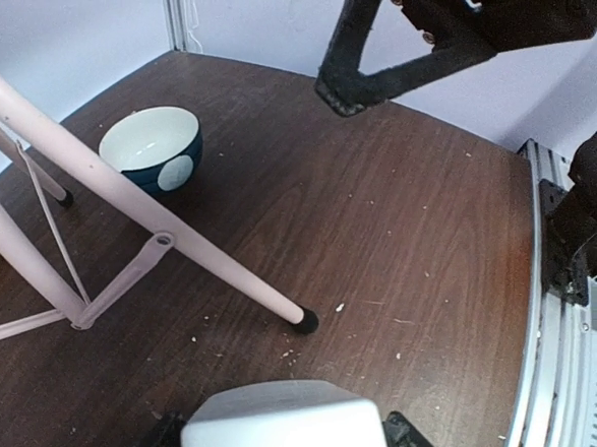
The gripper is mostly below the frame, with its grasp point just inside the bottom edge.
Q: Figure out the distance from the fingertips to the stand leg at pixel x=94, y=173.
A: 0.117 meters
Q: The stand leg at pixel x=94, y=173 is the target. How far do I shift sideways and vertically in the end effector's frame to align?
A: left: 0.076 meters / up: 0.067 meters
